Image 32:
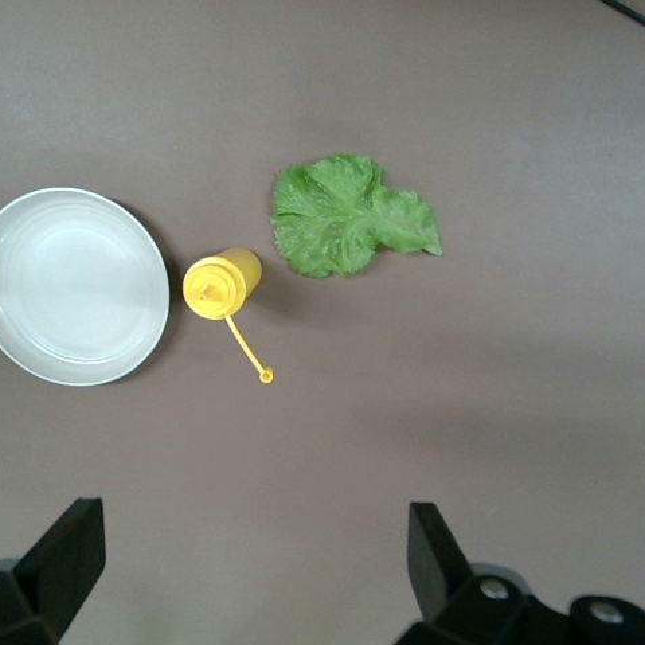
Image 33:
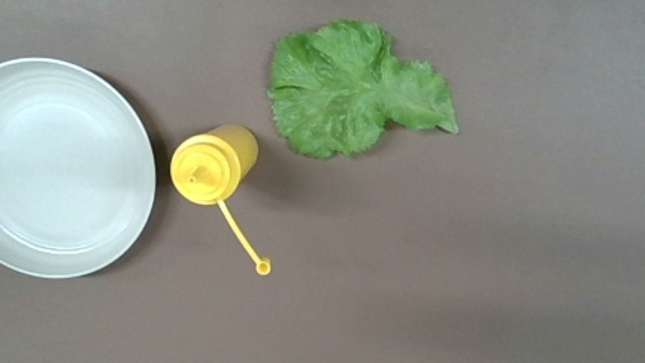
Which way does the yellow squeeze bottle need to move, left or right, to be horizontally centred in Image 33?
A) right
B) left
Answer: A) right
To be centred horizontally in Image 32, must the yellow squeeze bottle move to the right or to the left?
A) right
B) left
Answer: A) right
